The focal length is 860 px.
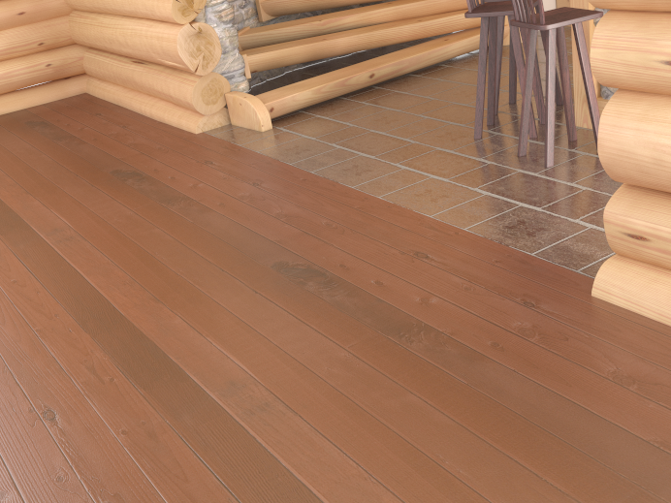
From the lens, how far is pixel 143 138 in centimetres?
756

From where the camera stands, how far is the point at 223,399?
3449 mm

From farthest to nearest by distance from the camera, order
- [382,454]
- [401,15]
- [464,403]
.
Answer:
[401,15] → [464,403] → [382,454]

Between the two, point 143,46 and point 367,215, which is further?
point 143,46

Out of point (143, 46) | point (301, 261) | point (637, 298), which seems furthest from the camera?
point (143, 46)

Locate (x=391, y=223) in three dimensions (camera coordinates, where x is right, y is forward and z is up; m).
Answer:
(0.32, 4.87, 0.16)

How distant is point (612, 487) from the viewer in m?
2.60

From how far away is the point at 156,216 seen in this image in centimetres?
562

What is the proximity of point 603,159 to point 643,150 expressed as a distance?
0.22 m

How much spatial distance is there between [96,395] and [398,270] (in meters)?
1.55

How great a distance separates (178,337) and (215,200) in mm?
1873

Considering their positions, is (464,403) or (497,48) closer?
(464,403)

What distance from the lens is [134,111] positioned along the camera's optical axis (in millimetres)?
8567

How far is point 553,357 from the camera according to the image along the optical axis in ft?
10.9

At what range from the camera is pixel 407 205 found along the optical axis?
507cm

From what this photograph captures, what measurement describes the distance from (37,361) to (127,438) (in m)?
0.94

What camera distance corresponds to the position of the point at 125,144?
744 cm

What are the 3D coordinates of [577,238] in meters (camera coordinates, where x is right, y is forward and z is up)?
(1.22, 4.28, 0.06)

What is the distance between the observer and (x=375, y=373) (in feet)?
11.3

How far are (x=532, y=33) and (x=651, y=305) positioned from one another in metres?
2.34

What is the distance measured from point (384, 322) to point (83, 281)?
1.90 metres

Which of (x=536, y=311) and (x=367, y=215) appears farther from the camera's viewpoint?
(x=367, y=215)

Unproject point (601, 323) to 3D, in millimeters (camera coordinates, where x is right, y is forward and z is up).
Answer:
(1100, 3497, -296)
